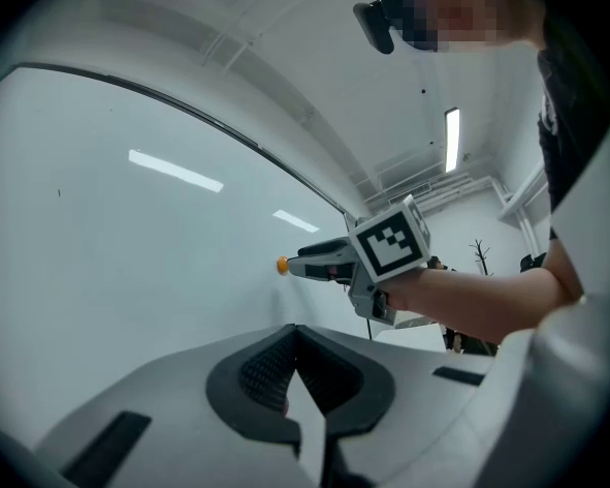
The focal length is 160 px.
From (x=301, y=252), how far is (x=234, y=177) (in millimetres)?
196

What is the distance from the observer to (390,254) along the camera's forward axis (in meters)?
0.145

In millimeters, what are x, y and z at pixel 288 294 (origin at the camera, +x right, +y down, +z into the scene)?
(-31, 95, 285)

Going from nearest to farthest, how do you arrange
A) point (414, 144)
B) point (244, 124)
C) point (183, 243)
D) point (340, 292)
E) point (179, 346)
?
1. point (179, 346)
2. point (183, 243)
3. point (340, 292)
4. point (244, 124)
5. point (414, 144)

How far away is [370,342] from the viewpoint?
0.073 meters

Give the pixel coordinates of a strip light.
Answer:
(452, 140)

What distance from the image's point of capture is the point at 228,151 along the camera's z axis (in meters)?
0.282

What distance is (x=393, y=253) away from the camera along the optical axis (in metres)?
0.143

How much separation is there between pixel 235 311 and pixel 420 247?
232 millimetres

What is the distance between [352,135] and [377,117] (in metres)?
0.471

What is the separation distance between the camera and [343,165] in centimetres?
272.9

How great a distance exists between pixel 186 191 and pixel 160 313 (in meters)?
0.170

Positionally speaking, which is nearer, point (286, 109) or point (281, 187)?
point (281, 187)

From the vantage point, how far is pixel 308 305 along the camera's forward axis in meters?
0.316

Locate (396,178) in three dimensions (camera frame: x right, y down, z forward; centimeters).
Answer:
(201.6, -143.8, 303.5)

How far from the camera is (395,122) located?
1.918 m

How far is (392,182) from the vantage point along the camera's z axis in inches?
123.39

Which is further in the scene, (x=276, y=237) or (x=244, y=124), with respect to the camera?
(x=244, y=124)
